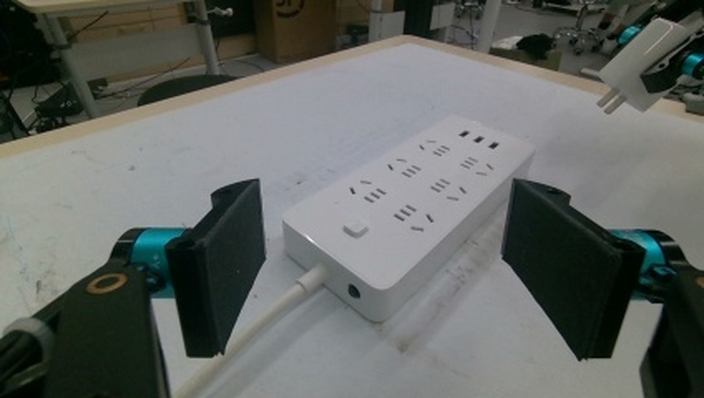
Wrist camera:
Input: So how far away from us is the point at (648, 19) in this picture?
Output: about 0.284 metres
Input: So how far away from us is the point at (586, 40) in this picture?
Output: about 3.094 metres
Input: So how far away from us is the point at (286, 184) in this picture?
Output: about 0.303 metres
